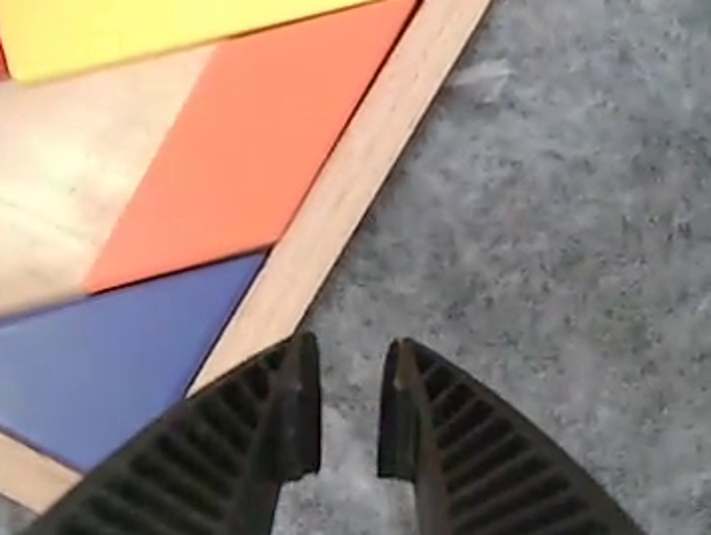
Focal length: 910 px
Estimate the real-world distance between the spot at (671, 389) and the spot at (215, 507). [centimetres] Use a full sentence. In the real scene, the spot at (671, 389) and the spot at (215, 507) are separated by 10.9 cm, point to point.
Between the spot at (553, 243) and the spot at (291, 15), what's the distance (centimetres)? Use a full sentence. A straight line from the spot at (553, 243) to the spot at (291, 15) would be 6.4 cm long.
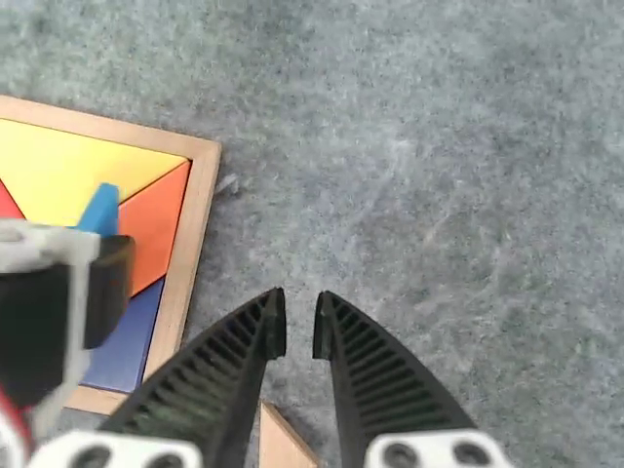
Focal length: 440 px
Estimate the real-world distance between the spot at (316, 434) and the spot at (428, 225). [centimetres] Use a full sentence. In the real scene, the spot at (316, 434) and the spot at (428, 225) are separated by 10.4 cm, point to point.
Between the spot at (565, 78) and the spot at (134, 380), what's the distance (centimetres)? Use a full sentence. A straight line from the spot at (565, 78) to the spot at (134, 380) would be 23.4 cm long.
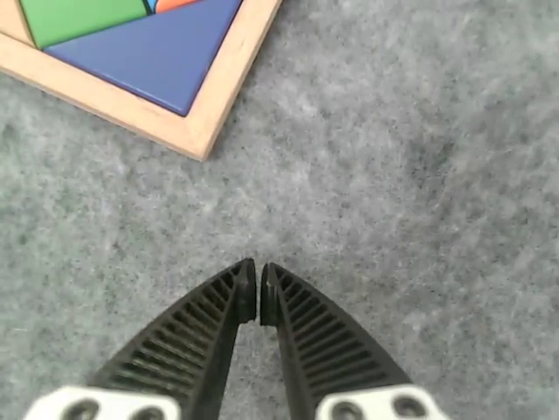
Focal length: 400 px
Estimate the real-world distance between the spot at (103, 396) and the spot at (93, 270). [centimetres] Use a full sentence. In the real scene, the spot at (103, 396) and the spot at (93, 270) are separated by 6.4 cm, point to point.
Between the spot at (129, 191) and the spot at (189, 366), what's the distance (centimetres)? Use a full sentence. A straight line from the spot at (129, 191) to the spot at (189, 366) would be 6.8 cm long.
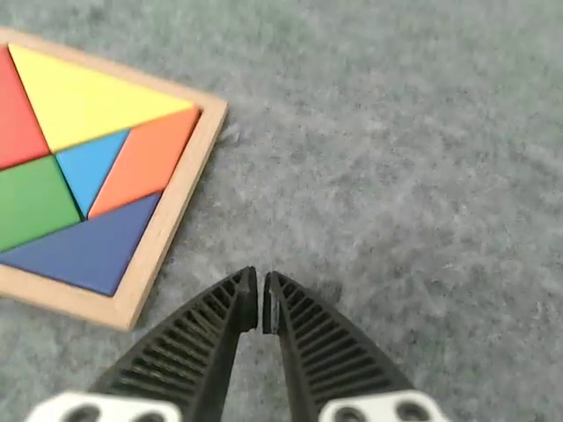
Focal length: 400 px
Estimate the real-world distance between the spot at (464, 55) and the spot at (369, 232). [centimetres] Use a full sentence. In the real scene, the spot at (464, 55) and the spot at (369, 232) are separated by 15.2 cm, point to point.
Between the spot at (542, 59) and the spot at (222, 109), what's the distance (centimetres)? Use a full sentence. A straight line from the spot at (542, 59) to the spot at (222, 109) would be 22.8 cm long.
